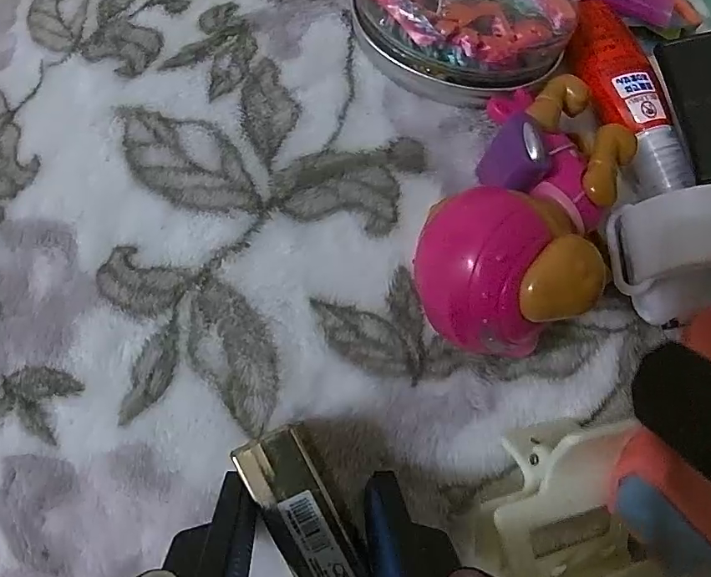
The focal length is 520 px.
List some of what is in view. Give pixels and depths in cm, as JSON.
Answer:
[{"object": "flowered blanket", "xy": [40, 250], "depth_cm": 13.0}, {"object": "slim gold box", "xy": [307, 534], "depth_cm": 9.9}]

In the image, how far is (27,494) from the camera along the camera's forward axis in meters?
0.11

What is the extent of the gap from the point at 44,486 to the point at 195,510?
0.04 meters

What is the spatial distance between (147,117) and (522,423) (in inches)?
5.46

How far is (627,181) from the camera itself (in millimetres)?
144

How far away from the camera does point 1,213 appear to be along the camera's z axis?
0.13 meters

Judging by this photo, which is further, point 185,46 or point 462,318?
point 185,46

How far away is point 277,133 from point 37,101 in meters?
0.09

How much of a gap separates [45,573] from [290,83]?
6.29 inches

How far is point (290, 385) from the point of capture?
0.406ft

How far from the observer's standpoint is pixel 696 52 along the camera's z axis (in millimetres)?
121

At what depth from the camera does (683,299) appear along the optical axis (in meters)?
0.12

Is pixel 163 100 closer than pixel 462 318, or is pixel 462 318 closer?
pixel 462 318

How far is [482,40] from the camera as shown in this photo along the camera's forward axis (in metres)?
0.13

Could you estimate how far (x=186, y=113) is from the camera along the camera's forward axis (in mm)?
143

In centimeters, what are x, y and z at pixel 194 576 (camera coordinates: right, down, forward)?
(-2.7, 4.8, 7.4)

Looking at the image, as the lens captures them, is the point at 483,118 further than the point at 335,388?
Yes

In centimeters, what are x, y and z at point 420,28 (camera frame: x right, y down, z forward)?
(1.9, -7.1, 12.7)
